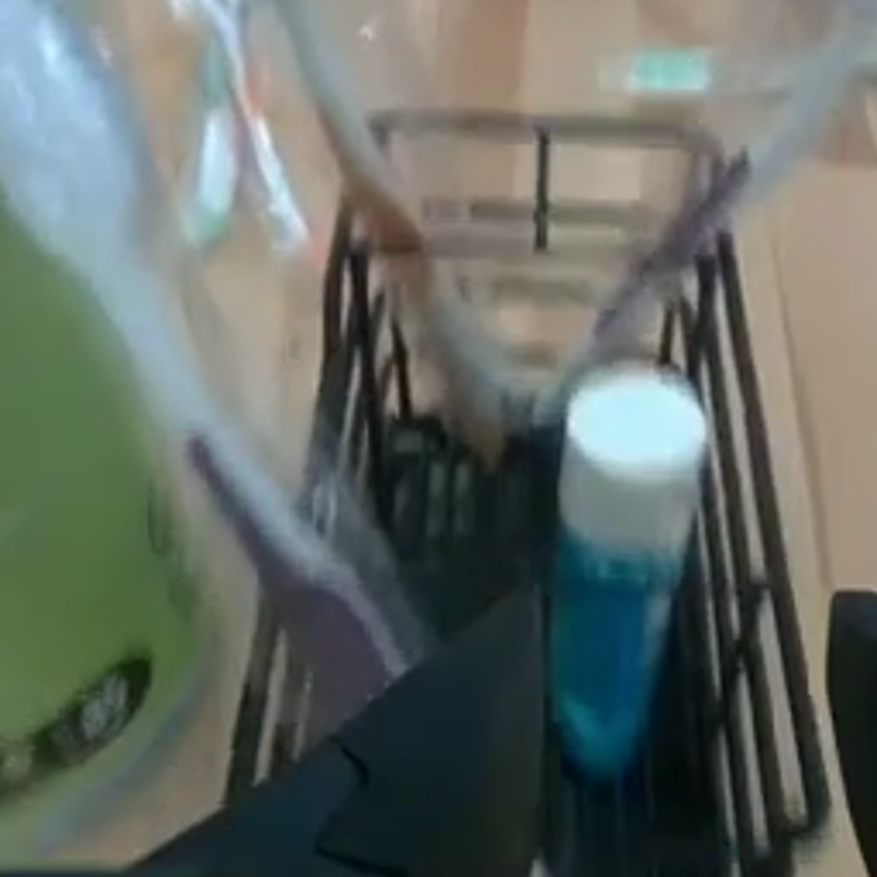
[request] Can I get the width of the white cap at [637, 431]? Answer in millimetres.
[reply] roughly 21 mm
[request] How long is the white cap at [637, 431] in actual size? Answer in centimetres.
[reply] Around 3.1 cm long.
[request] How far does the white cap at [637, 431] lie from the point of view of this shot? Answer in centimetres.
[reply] Maybe 17.6 cm.
